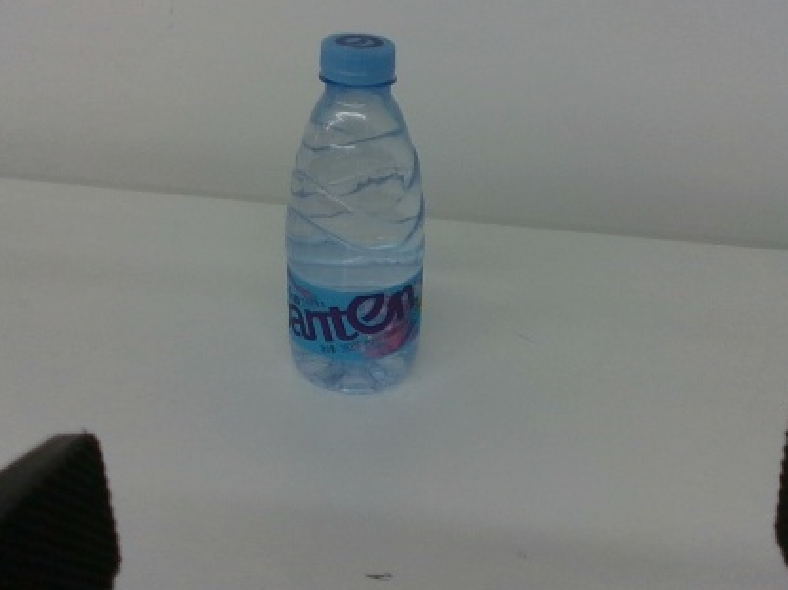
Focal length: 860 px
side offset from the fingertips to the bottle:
left by 1.2 inches
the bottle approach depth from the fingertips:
9.6 inches
